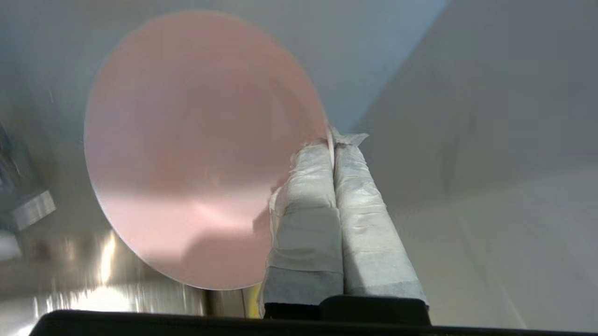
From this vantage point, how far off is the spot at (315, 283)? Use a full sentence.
In camera coordinates, the spot at (315, 283) has a depth of 76 mm.

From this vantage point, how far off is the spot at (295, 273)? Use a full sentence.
Looking through the camera, the spot at (295, 273) is about 77 mm away.

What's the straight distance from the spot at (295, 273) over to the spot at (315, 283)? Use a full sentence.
Taking depth into account, the spot at (295, 273) and the spot at (315, 283) are 6 mm apart.

